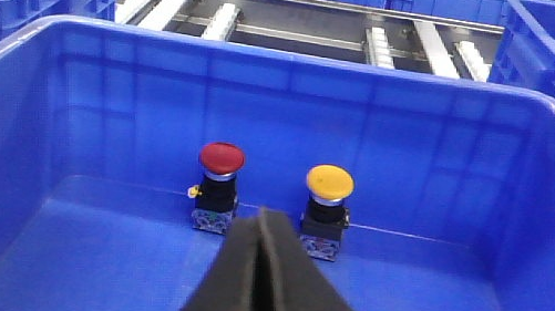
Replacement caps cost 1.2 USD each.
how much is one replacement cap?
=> One replacement cap costs 1.2 USD.
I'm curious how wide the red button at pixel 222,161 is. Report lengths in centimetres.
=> 3.7 cm
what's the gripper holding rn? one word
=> Nothing
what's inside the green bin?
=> The bin is blue, not green.
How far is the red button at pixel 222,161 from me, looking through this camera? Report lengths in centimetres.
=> 43.3 cm
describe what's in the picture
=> A dark gripper tip reaches into a blue bin where two small black-based parts, one with a round red top and one with a round yellow-orange top, stand near the back wall.
